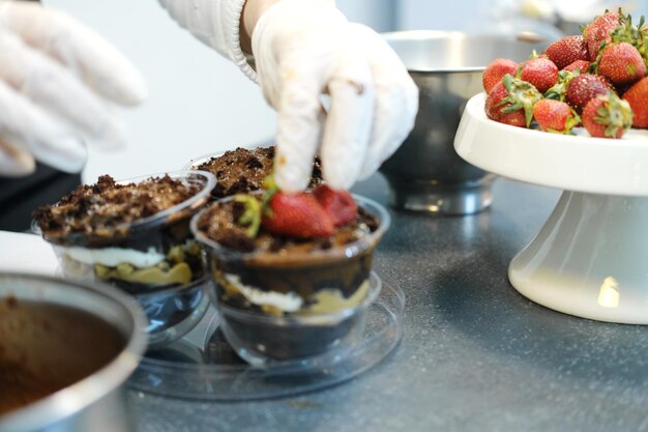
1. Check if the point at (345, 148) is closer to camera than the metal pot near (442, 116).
yes
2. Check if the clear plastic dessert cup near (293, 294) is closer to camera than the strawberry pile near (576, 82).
yes
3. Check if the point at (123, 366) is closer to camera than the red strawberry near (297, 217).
yes
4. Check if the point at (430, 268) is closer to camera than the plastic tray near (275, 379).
no
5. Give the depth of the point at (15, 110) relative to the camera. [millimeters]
Looks like 571 millimeters.
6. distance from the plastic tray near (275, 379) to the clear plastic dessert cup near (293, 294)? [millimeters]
Best guess: 55 millimeters.
